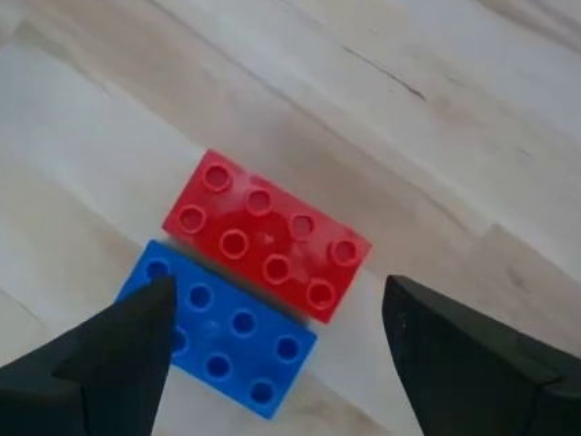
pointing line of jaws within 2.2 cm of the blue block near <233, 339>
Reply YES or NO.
NO.
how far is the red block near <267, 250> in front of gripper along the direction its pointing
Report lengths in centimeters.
Something like 3.5 cm.
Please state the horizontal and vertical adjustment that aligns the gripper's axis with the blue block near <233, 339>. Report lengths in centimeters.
It's 1.3 cm to the left and 3.0 cm down in the gripper's frame.
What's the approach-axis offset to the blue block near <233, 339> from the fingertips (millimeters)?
23 mm.
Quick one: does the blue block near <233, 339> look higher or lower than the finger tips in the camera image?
In the camera image, the blue block near <233, 339> appears lower than the finger tips.
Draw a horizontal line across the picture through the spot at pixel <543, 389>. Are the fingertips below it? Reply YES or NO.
NO.
